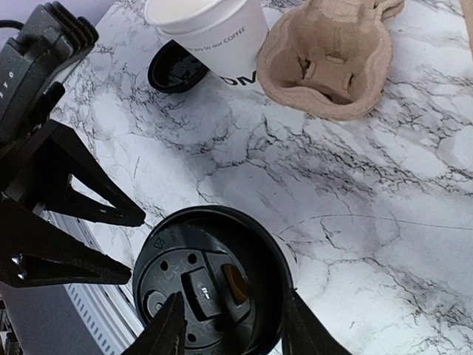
How much more must the gripper move forward for its fingers to be level with the cup located at (224, 32)? That'd be 0.132 m.
In the direction the gripper is pointing, how far off is the black lid located at (174, 72)? Around 0.268 m forward.
If I wanted my jaws lined up with the cup located at (224, 32), how far would I slide sideways? It comes to 0.005 m to the left.
From the camera's perspective on the wrist, up or down to point at the cup located at (224, 32)? It has to go up to point at the cup located at (224, 32).
Identify whether the black lid located at (174, 72) is left or right of the gripper in the image. Left, judging by the image.
